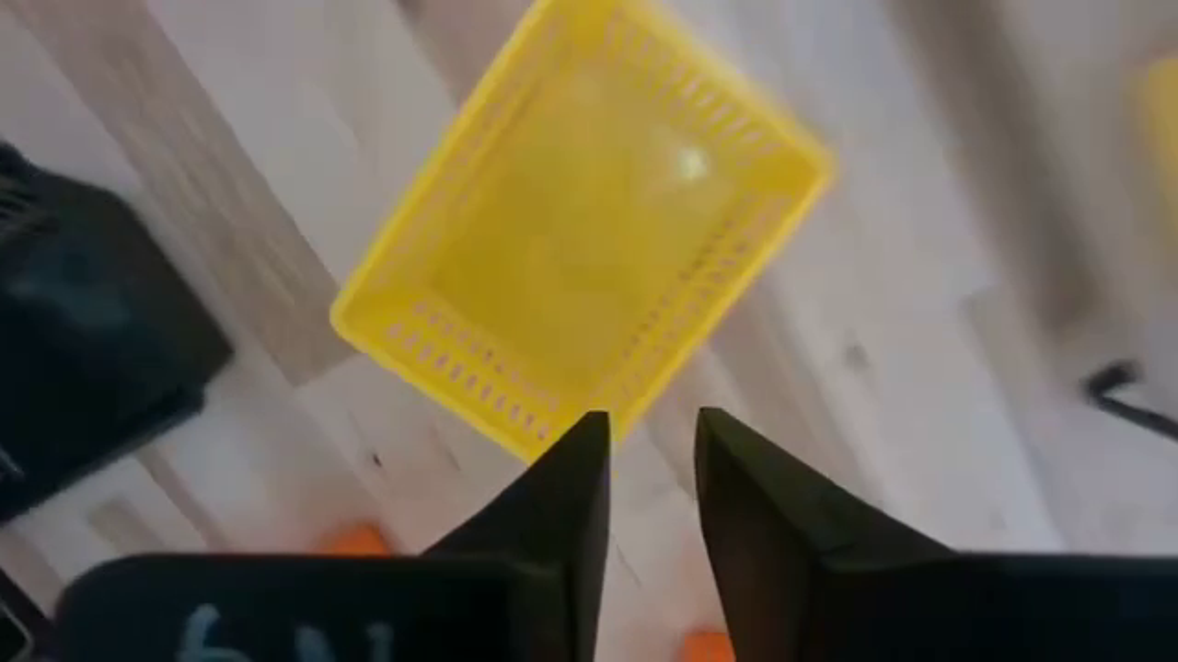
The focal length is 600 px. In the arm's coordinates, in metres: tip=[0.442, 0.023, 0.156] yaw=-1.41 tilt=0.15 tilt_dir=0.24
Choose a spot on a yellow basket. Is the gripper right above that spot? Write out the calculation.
Yellow basket: at (580, 258)
Where the gripper would land: (626, 301)
Offset right in the picture ≈ -0.020 m
Offset up in the picture ≈ 0.018 m
Picture right, in the arm's axes = (cos(yaw), sin(yaw)) = (cos(-1.41), sin(-1.41)) = (0.160, -0.987)
Picture up, in the arm's axes = (-sin(yaw), cos(yaw)) = (0.987, 0.160)
Move = offset right × picture right + offset up × picture up = -0.020 × (0.160, -0.987) + 0.018 × (0.987, 0.160) = (0.015, 0.023) m
Target = tip + move = (0.442, 0.023) + (0.015, 0.023) = (0.457, 0.046) m
Distance to move = √(0.015² + 0.023²) = 0.027 m
Lined up (within 0.02 m)? 0.027 ≥ 0.02, so no
